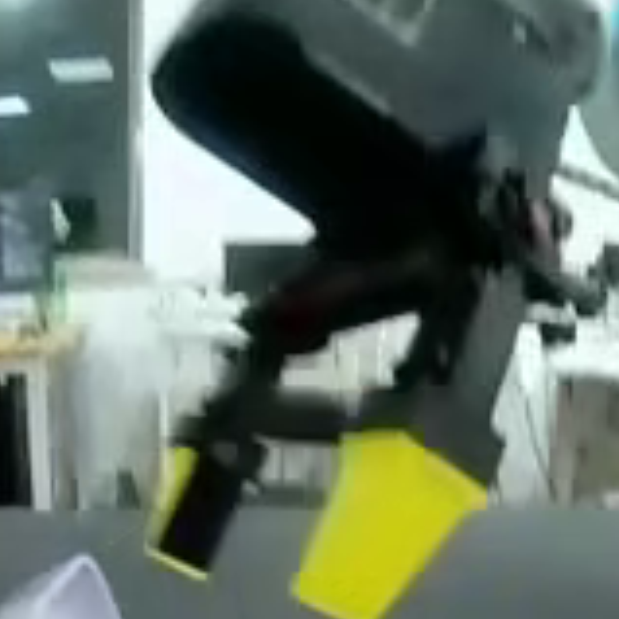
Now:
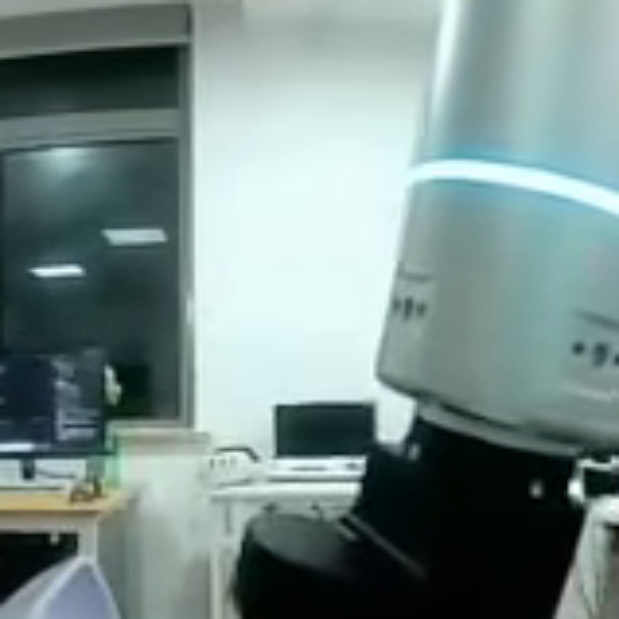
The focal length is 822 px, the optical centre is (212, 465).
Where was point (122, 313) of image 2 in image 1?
[69, 147]
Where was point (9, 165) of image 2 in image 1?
out of view
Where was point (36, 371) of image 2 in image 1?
out of view
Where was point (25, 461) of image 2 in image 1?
out of view
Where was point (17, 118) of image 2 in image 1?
out of view
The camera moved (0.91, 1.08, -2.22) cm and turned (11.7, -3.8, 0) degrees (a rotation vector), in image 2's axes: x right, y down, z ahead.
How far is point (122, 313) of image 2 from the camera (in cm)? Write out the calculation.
Match in image 1: (69, 147)
Lens distortion: too large to triangulate
Depth by eye ≈ 307.0 cm
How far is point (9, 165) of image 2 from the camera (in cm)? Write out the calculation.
Match in image 1: out of view, so can't triangulate
Depth by eye ≈ 306.0 cm
